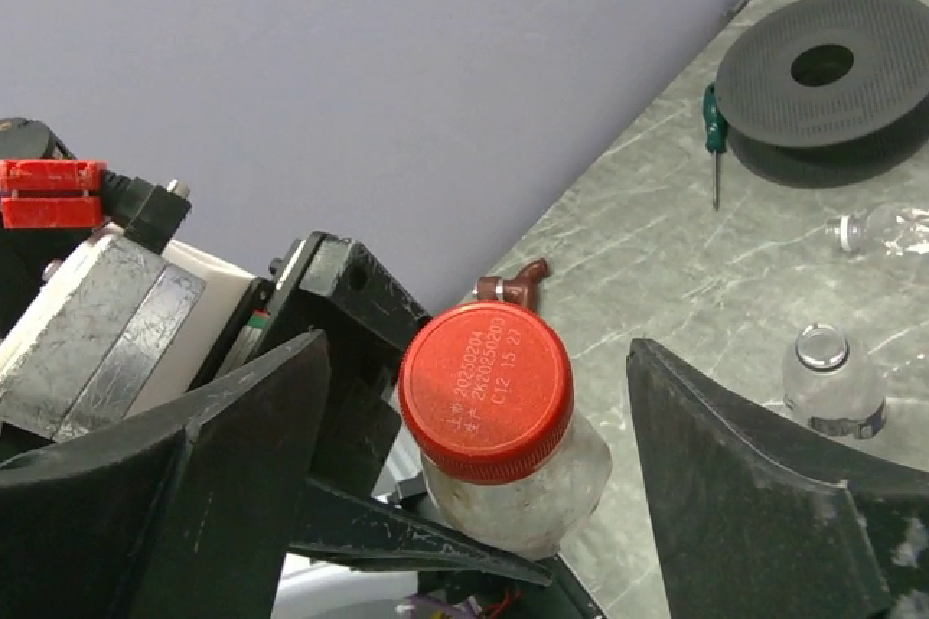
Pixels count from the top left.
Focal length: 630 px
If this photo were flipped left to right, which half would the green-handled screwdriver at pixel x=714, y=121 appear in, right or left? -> left
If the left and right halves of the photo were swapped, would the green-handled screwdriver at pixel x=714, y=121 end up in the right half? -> no
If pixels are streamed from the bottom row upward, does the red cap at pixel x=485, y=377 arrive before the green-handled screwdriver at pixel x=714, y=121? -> yes
